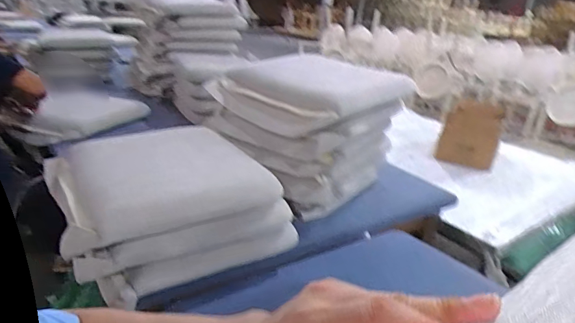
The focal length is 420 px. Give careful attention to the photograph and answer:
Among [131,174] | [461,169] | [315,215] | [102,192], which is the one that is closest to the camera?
[102,192]

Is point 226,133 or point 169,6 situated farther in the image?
point 169,6

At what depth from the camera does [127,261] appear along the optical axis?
75.0cm

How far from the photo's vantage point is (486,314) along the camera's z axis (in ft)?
0.778

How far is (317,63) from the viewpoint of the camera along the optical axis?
137.5 cm

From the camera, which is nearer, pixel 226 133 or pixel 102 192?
pixel 102 192

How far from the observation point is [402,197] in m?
1.403

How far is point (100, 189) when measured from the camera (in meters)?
0.800

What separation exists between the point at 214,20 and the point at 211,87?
3.469ft

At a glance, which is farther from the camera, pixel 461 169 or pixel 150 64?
pixel 150 64

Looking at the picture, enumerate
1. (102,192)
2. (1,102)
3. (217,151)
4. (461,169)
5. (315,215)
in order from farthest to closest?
(461,169) > (1,102) > (315,215) > (217,151) > (102,192)

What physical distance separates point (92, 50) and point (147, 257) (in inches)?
72.22

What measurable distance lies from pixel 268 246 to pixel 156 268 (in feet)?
0.751

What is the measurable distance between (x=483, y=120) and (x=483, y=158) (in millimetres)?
204

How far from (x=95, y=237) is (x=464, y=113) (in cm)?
195.1

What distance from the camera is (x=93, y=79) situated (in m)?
2.353

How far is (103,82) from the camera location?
2375 millimetres

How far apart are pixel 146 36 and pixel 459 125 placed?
5.664 feet

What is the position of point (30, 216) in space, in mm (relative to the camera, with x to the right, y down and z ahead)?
(-936, 202, 1519)

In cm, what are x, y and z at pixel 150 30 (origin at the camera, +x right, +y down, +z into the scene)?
(-72.6, -69.9, 221.8)

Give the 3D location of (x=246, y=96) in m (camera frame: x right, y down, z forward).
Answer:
(-0.113, -0.180, 1.164)

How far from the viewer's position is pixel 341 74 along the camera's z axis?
1.313 metres

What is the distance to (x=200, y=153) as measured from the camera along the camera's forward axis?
1.009m
